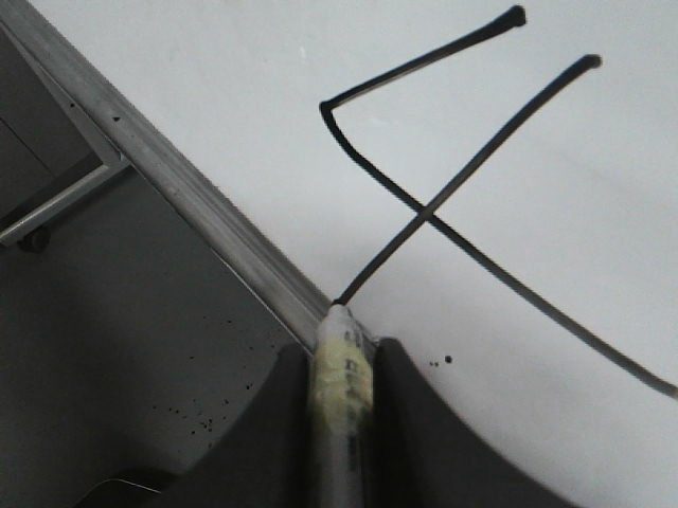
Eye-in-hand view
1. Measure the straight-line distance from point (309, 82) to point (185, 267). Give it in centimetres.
Around 108.8 centimetres
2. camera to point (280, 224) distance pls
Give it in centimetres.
Around 20.1 centimetres
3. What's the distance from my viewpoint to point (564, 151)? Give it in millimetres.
Around 145 millimetres
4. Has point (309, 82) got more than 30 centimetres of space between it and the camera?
No
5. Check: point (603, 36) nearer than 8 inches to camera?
Yes
